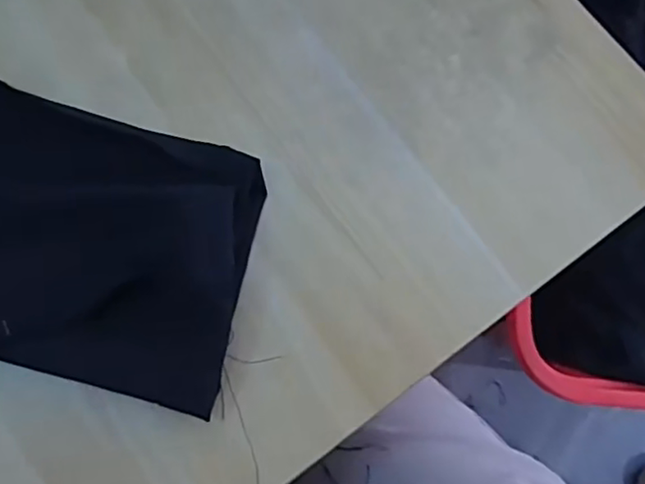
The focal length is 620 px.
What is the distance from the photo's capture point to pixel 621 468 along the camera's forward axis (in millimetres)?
1008

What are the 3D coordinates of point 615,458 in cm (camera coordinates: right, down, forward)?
(44.5, 32.5, 101.0)

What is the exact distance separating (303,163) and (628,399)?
1.765ft

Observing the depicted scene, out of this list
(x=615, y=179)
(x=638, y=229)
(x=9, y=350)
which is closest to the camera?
(x=9, y=350)

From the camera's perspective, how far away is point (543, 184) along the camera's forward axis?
316mm

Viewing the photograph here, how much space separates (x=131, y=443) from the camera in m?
0.29

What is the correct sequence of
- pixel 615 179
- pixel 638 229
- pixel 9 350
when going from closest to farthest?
1. pixel 9 350
2. pixel 615 179
3. pixel 638 229

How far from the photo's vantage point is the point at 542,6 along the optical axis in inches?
12.72

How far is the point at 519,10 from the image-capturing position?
1.061 ft

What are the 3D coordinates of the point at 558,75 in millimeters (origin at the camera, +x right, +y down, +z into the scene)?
(122, -87, 319)

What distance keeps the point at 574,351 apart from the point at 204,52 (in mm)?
583

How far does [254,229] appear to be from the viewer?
305mm

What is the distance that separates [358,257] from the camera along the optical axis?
307mm

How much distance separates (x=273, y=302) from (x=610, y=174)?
0.18m

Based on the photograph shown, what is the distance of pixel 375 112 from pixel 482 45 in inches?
2.69

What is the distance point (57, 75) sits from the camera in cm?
30.8

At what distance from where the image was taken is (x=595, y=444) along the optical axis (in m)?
1.01

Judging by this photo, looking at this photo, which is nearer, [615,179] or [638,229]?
[615,179]

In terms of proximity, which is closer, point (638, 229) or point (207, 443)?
point (207, 443)

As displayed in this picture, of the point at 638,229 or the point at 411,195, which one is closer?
the point at 411,195

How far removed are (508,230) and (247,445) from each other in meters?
0.16

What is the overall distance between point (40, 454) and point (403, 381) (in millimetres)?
170

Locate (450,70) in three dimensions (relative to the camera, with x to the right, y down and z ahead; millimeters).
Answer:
(66, -90, 319)
